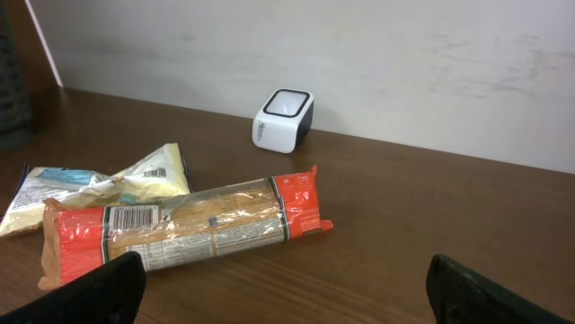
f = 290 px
Operator: Would you say the printed barcode at <130, 217> is left or right of the gripper?
Robot: From what I can see, left.
Operator: Advance the TCP 12in along its approach direction: would it remain short of the printed barcode at <130, 217>?
Robot: no
